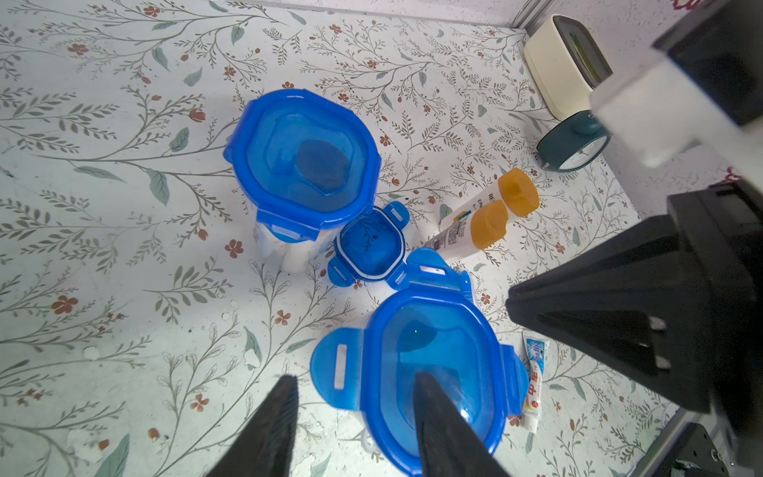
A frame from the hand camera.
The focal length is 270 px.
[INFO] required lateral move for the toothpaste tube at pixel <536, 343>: right
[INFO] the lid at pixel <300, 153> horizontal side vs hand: left
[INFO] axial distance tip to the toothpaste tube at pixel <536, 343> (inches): 6.7
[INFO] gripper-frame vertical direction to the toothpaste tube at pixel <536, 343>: down
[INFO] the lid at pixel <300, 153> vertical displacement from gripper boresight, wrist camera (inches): 2.3 up
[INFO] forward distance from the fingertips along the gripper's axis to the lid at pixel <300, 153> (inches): 4.0
